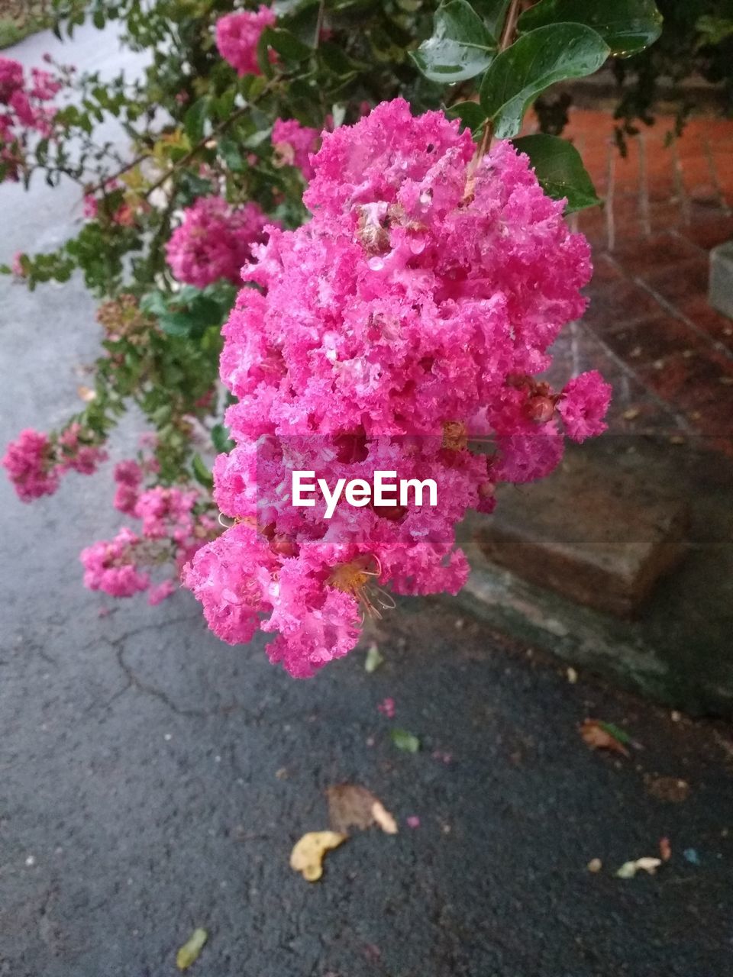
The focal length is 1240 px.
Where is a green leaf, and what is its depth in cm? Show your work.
Pixel: (537, 70)
Edges: (484, 110), (593, 30)
Apparent size = sqrt((593 - 484)^2 + (110 - 30)^2) = 135 px
Physical size: about 5.2 cm
Depth = focal length * physical size / apparent size = 1240 * 5.2 / 135 = 47.8 cm
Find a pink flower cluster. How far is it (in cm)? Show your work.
Pixel: (387, 380)
Edges: (274, 658), (496, 146)
Apparent size = sqrt((496 - 274)^2 + (658 - 146)^2) = 558 px
Physical size: about 20.4 cm
Depth = focal length * physical size / apparent size = 1240 * 20.4 / 558 = 45.3 cm
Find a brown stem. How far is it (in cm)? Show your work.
Pixel: (208, 138)
Edges: (145, 195), (278, 79)
Apparent size = sqrt((278 - 145)^2 + (195 - 79)^2) = 176 px
Physical size: about 10.6 cm
Depth = focal length * physical size / apparent size = 1240 * 10.6 / 176 = 74.7 cm
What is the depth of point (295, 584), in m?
0.449
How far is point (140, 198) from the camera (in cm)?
85.6
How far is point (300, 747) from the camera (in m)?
0.952
